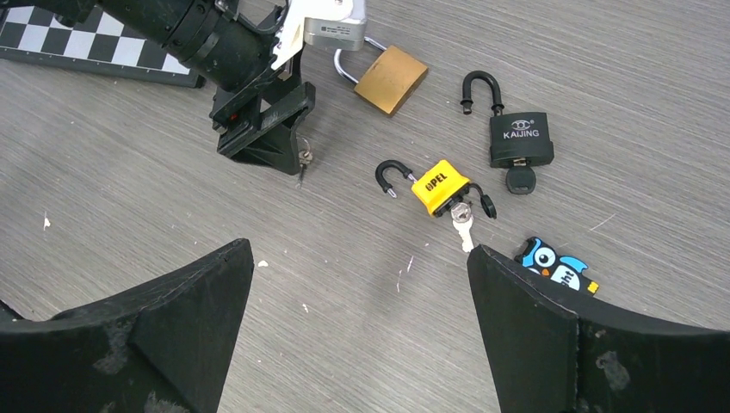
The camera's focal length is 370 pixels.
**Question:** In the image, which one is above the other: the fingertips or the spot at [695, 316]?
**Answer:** The fingertips.

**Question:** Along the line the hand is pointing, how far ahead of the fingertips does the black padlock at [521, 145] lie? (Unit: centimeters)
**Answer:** 18.5cm.

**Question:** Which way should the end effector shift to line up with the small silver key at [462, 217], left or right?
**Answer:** Right.

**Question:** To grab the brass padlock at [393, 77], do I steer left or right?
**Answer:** Right.

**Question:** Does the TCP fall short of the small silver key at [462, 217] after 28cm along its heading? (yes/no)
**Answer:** No.

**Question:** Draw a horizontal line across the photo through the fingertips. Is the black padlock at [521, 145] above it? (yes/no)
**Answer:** Yes.

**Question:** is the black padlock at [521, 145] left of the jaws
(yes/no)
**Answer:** No.

